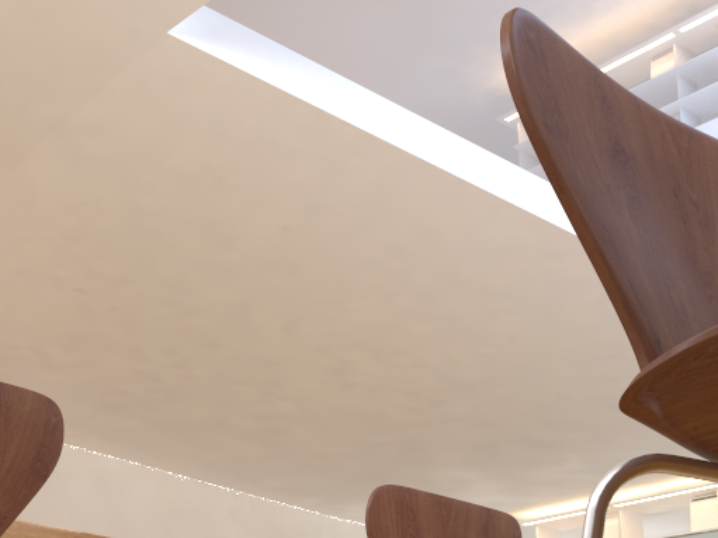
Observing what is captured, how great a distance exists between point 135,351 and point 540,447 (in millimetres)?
3098

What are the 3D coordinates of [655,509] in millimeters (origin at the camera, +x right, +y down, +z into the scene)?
(2430, 1975, 10267)

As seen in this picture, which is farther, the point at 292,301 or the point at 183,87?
the point at 292,301

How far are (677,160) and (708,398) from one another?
0.34 meters

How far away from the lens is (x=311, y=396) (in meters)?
8.48

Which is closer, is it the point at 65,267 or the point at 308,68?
the point at 308,68

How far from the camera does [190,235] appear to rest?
21.4 feet

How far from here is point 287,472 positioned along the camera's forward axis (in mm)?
9911

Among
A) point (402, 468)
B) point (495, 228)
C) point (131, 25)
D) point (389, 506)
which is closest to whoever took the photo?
point (389, 506)

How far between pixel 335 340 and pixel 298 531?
3.57 meters

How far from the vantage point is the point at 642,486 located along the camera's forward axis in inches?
392

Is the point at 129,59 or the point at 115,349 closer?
the point at 129,59

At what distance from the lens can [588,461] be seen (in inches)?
366

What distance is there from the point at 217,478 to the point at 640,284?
9449 millimetres

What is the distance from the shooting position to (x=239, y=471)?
389 inches

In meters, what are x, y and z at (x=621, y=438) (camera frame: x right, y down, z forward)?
(1.84, 1.20, 8.82)

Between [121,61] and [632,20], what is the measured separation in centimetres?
756

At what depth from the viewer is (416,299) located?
7080 mm

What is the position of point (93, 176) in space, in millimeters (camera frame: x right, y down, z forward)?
(-1286, -448, 6020)

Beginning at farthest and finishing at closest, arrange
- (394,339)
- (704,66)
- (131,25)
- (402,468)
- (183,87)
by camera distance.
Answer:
1. (704,66)
2. (402,468)
3. (394,339)
4. (183,87)
5. (131,25)

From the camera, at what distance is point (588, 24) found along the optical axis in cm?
1181

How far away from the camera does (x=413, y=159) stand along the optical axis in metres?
5.81

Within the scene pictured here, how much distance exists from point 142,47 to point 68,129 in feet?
2.39
